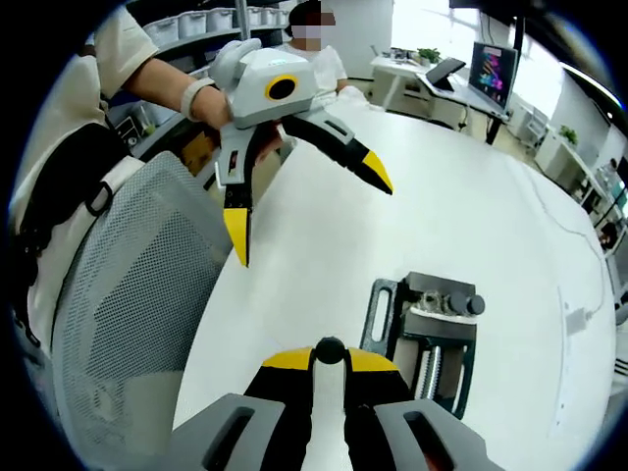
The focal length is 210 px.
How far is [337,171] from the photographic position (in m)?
0.333

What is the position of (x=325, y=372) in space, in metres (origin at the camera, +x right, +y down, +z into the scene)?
(0.000, 0.121, 0.180)

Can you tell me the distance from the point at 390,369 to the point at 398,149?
410 millimetres

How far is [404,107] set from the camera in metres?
2.399

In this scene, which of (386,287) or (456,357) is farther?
(386,287)

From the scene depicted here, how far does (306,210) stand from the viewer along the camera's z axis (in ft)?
0.942

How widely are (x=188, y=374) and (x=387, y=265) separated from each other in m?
0.273

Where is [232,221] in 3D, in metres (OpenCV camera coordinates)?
(-0.075, -0.023, 0.155)

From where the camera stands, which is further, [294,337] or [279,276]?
[279,276]

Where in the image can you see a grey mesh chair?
[127,294]

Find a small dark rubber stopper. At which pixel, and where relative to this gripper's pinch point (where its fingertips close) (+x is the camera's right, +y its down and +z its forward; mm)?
(329, 347), offset (-2, -1, -8)

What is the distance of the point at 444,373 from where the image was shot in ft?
0.488

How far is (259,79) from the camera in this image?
0.108 metres

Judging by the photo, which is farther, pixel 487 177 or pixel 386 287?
pixel 487 177

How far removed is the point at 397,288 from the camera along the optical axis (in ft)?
0.703

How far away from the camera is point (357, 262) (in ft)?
0.798

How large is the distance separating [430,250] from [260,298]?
8.62 inches

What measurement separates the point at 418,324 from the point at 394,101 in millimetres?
3184

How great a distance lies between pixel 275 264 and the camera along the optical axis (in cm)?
24.4
